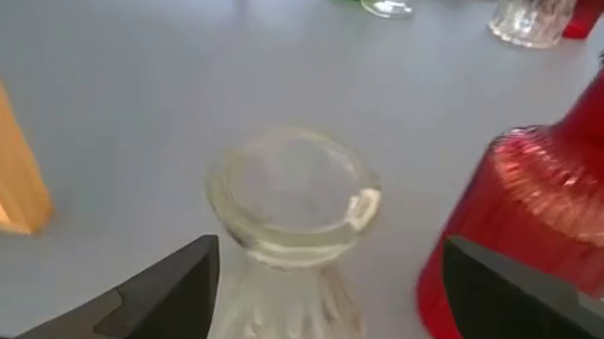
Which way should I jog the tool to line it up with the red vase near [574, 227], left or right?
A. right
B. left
A
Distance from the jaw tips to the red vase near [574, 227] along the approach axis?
1.3cm
